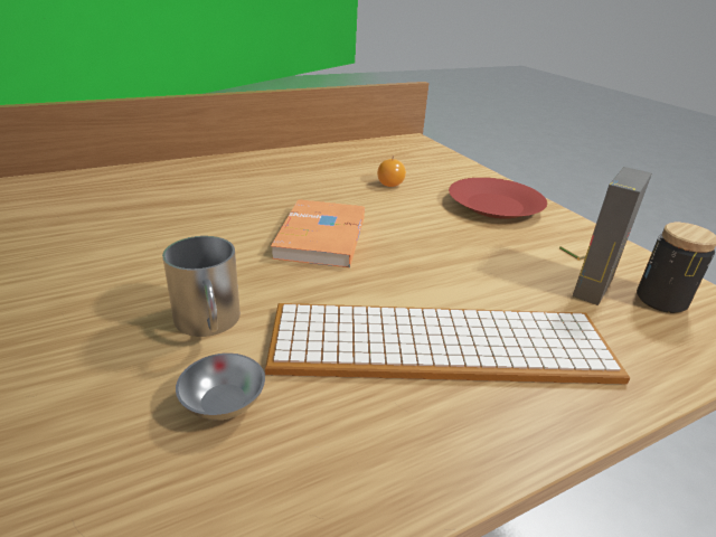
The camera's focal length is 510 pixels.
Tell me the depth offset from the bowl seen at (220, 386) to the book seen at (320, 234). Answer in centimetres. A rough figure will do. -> 28
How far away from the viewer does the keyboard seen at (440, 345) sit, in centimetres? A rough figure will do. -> 64
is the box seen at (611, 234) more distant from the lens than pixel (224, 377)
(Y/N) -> Y
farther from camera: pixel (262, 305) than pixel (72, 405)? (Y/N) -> Y
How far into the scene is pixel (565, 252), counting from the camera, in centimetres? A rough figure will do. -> 90
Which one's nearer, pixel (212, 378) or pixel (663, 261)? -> pixel (212, 378)
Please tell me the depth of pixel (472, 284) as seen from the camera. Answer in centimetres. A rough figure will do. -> 79
